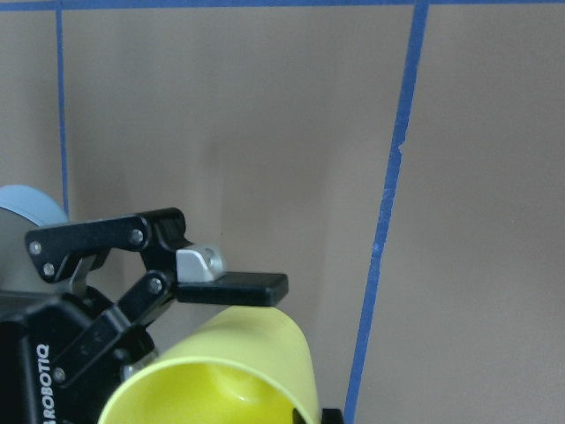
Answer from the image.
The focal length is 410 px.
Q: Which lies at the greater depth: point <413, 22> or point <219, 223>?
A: I'd go with point <219, 223>.
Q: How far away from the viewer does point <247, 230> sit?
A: Around 38.8 centimetres.
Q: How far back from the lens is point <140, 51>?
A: Somewhere near 40.8 centimetres.
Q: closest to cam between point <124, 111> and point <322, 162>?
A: Should be point <322, 162>.
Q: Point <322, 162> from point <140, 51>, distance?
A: Close to 22.3 centimetres.
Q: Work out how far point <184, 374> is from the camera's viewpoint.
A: I'd say 18.3 centimetres.
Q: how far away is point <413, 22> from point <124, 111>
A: It's about 30.1 centimetres.
